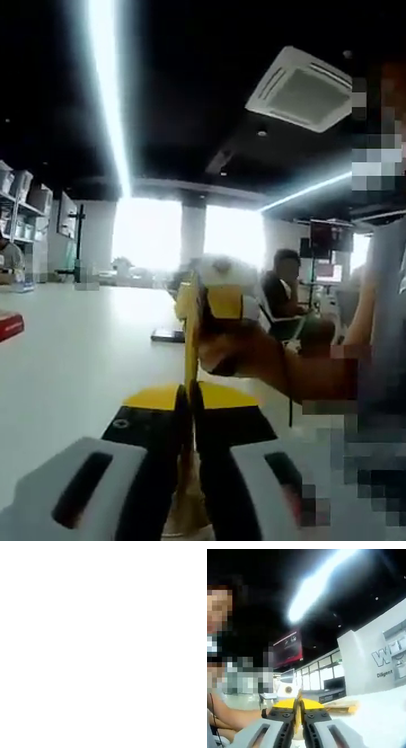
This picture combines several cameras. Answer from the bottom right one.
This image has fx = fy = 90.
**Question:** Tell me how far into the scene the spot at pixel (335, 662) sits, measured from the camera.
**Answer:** 387.0 centimetres.

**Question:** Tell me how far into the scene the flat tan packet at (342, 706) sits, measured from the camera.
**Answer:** 39.4 centimetres.

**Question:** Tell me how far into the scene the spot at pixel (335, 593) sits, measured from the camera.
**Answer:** 179.5 centimetres.

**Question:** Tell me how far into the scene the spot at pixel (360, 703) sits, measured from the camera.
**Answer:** 48.9 centimetres.

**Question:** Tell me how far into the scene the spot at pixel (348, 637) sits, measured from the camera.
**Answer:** 285.2 centimetres.

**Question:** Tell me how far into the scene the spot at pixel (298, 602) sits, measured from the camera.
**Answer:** 159.8 centimetres.

